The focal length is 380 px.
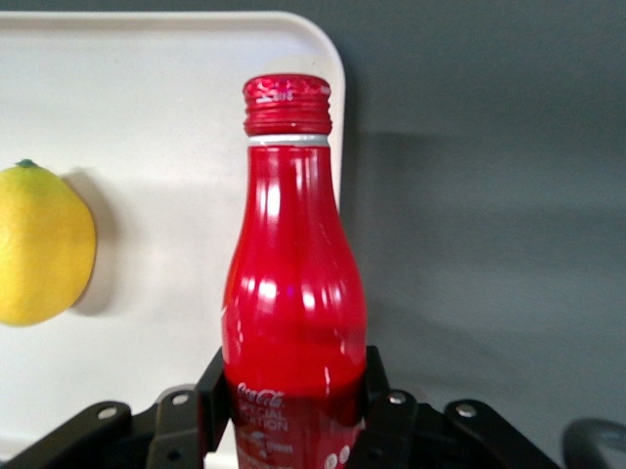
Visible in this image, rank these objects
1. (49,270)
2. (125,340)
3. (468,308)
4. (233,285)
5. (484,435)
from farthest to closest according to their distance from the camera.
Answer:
1. (125,340)
2. (468,308)
3. (49,270)
4. (233,285)
5. (484,435)

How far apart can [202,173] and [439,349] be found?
6.47 inches

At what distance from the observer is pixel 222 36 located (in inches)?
7.73

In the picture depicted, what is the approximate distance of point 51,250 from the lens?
179mm

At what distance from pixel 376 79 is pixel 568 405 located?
0.21 metres

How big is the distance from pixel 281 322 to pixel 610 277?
187mm

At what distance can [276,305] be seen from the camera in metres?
0.10

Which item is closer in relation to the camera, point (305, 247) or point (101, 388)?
point (305, 247)

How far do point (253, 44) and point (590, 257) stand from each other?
20.8 centimetres

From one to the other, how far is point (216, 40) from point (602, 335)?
0.26 metres

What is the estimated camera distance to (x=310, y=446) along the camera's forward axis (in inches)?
4.30

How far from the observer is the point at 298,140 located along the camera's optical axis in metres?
0.10

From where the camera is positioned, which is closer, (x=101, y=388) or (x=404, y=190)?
(x=404, y=190)

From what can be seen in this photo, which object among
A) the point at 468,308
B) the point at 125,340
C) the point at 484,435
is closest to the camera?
the point at 484,435

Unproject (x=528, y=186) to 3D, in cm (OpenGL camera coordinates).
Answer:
(10.9, 2.5, -19.3)

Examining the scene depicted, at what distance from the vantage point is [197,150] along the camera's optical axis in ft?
0.68

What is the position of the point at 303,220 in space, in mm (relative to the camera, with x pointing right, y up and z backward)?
(-4, 4, -104)

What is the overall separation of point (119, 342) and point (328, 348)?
17.8 cm

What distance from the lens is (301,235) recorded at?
104 millimetres

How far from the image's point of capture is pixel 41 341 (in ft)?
0.77

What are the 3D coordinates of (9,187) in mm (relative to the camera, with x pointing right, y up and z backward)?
(-140, 22, -170)

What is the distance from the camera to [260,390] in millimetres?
107

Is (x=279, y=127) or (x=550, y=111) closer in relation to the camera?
(x=279, y=127)
